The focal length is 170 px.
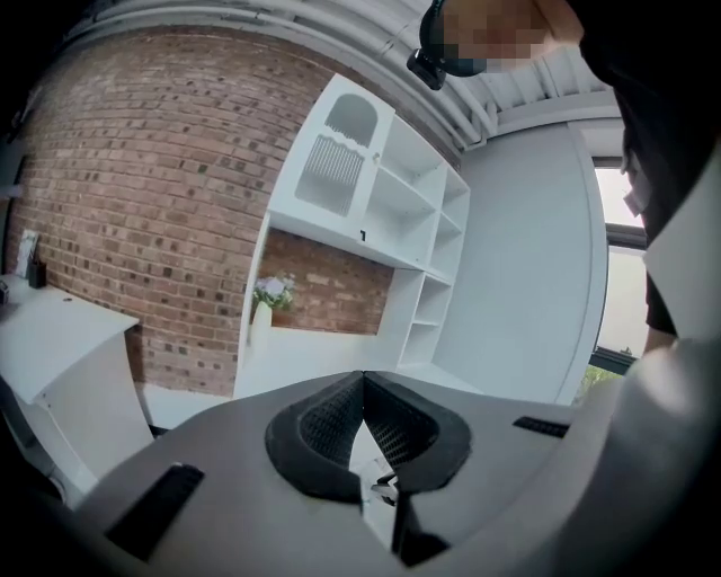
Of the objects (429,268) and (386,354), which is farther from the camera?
(386,354)

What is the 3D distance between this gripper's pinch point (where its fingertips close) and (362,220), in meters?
0.524

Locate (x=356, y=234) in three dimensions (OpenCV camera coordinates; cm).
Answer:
(-1.7, -17.3, 55.1)

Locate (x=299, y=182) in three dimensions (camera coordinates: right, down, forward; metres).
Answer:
(-0.184, -0.310, 0.439)

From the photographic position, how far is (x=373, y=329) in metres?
1.068

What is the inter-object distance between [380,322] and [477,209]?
117.6 centimetres

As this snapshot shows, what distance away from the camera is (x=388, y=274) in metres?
1.050

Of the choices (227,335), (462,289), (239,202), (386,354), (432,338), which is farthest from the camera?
(462,289)

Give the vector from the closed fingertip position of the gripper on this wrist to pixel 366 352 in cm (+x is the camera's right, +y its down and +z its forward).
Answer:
(2.0, 31.0, 80.0)

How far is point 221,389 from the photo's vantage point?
2.135 feet

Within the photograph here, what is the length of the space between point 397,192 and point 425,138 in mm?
884

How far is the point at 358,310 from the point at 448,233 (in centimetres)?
73.5

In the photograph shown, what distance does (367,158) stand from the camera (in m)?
0.524

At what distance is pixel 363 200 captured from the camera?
21.45 inches

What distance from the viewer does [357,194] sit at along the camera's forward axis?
20.97 inches

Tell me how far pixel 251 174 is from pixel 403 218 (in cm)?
81.7

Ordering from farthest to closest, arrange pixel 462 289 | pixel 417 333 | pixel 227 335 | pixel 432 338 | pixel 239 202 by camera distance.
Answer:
1. pixel 462 289
2. pixel 417 333
3. pixel 432 338
4. pixel 227 335
5. pixel 239 202

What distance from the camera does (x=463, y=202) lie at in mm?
927

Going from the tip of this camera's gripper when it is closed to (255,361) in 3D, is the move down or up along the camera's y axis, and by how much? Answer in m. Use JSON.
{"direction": "down", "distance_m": 0.215}

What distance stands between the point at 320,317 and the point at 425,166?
3.406 ft

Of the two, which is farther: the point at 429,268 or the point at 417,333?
the point at 417,333

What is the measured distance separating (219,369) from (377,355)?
82.9 cm

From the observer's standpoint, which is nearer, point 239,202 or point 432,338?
point 239,202

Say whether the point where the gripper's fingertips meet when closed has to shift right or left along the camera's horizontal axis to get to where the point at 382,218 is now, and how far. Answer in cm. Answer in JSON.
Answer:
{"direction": "right", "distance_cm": 10.6}

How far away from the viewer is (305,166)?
0.438 metres

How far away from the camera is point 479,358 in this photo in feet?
3.152

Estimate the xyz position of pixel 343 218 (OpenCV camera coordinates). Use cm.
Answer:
(-5.9, -22.1, 52.0)
